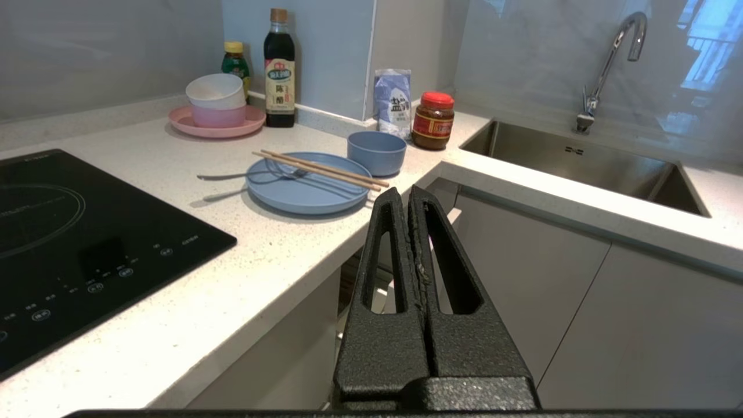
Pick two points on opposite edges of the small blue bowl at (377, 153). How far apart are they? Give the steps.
True size: about 10.9 cm
Opposite edges: (347, 147), (403, 160)
Size in the image = sqrt((403 - 347)^2 + (160 - 147)^2) = 57 px
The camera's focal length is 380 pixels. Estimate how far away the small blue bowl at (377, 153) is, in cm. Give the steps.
Distance = focal length * true size / size in the image = 380 * 10.9 / 57 = 72.7 cm
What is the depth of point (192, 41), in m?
0.859
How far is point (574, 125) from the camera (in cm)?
116.7
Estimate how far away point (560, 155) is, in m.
1.126
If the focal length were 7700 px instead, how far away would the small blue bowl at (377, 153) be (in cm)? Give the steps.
Distance = focal length * true size / size in the image = 7700 * 10.9 / 57 = 1472.5 cm
